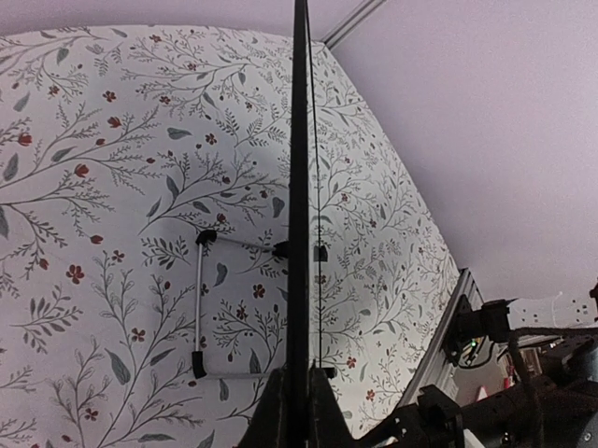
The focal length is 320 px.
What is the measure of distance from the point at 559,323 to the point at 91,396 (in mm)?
648

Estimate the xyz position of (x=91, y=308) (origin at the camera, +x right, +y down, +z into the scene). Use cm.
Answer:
(-17.9, 7.8, 23.2)

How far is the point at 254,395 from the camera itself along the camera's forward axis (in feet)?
0.97

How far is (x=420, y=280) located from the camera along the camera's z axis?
58.9 cm

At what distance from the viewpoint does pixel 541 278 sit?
0.64 meters

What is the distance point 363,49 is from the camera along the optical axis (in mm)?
747

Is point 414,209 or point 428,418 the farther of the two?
point 414,209

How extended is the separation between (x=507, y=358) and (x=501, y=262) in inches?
14.64

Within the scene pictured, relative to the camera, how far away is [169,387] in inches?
9.77

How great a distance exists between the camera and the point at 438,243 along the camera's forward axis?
70.7 centimetres

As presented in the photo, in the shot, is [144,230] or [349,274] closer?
[144,230]

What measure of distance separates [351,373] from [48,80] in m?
0.53

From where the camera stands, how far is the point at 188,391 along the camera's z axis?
25.7cm

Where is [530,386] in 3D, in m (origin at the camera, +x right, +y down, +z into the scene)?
(0.198, 0.142, 0.193)

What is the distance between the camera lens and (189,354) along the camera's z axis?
10.79 inches

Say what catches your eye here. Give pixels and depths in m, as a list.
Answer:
- whiteboard [252,167]: 0.420 m

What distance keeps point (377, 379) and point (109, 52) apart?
0.59 meters

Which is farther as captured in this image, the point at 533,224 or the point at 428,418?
the point at 533,224
